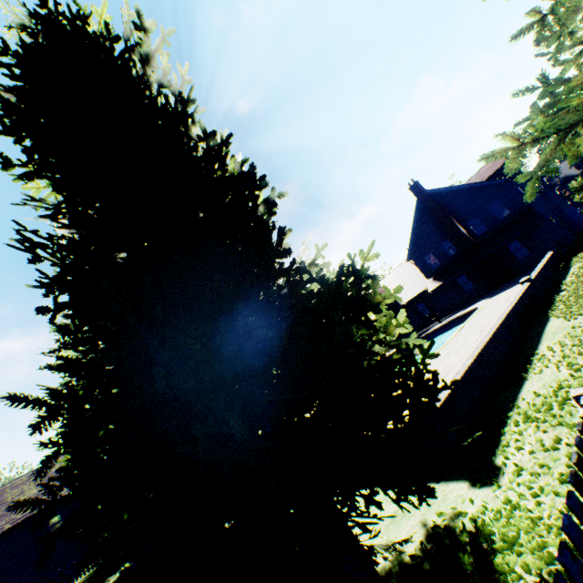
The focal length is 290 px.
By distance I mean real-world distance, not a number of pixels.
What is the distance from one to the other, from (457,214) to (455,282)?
21.2ft

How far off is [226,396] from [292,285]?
6.08 feet

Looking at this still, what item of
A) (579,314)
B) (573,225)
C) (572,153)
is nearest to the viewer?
(572,153)

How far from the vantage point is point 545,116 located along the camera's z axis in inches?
102

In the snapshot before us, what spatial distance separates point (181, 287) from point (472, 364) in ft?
23.5

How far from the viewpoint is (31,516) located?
2552 cm

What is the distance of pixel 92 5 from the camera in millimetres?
5512

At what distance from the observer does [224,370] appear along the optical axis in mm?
3525

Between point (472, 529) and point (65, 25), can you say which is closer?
point (472, 529)

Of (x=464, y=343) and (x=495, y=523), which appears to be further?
(x=464, y=343)

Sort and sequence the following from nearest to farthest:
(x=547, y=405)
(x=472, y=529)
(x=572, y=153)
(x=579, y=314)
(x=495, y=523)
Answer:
1. (x=572, y=153)
2. (x=495, y=523)
3. (x=472, y=529)
4. (x=547, y=405)
5. (x=579, y=314)

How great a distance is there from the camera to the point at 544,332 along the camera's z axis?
8.79 m

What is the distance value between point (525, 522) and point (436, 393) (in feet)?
6.41

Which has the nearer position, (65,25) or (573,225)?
(65,25)

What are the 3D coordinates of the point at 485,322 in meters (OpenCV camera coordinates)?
(9.93, 1.61, 14.96)

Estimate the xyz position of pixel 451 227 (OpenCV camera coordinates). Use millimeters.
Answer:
(14679, -5897, 26766)

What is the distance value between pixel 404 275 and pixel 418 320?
19.7ft

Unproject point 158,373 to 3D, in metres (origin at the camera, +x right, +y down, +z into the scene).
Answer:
(-1.38, 0.85, 3.01)

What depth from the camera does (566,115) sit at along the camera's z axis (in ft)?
8.36

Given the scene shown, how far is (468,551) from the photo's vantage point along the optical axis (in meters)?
3.63

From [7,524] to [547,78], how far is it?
134ft

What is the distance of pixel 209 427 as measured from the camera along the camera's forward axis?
7.23 ft

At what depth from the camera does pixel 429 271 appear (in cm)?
2983
